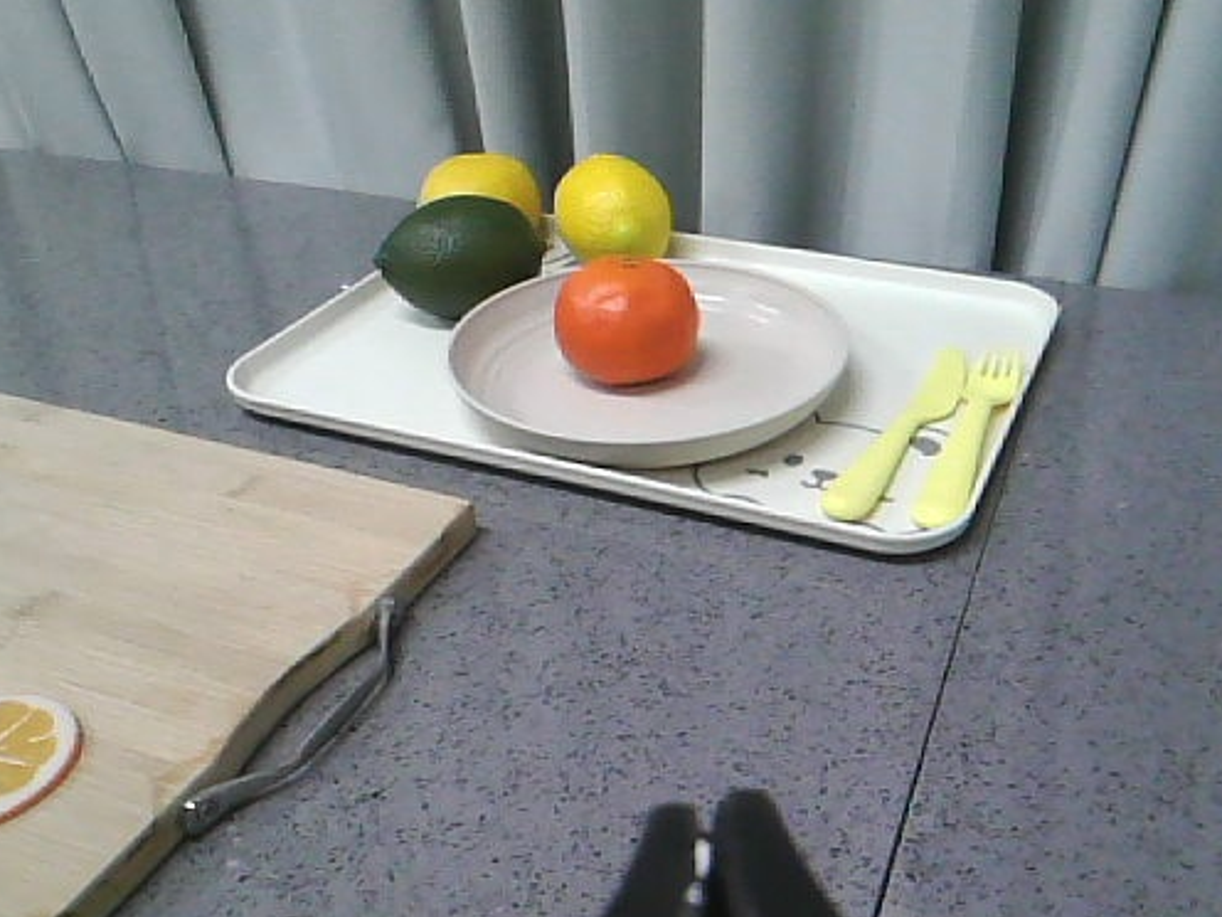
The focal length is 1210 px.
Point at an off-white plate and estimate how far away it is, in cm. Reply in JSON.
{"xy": [772, 341], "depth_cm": 64.9}
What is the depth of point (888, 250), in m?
0.755
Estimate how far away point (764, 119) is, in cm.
73.5
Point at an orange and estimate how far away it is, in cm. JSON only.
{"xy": [624, 309], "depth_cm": 57.2}
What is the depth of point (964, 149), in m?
0.694
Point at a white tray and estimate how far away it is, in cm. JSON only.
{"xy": [356, 366], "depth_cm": 63.8}
